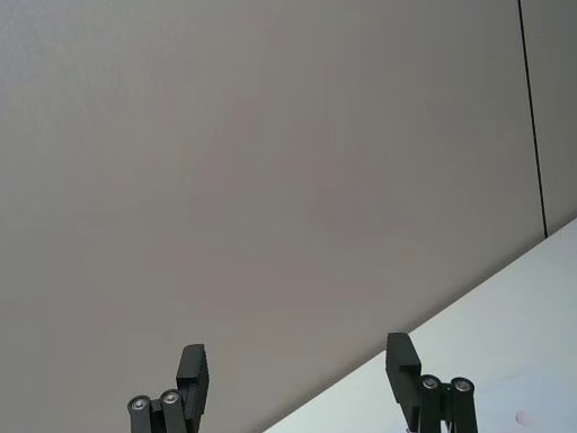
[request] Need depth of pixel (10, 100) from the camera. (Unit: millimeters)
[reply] Its depth is about 275 mm.
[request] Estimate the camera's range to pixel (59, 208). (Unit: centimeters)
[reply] About 30.6 cm.
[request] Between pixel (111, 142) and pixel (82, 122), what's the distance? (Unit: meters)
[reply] Looks like 0.023 m.
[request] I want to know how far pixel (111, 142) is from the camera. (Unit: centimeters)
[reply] That's 31.1 cm.
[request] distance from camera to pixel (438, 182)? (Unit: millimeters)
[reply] Looks like 486 mm.
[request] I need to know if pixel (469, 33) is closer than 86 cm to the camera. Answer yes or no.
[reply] Yes.
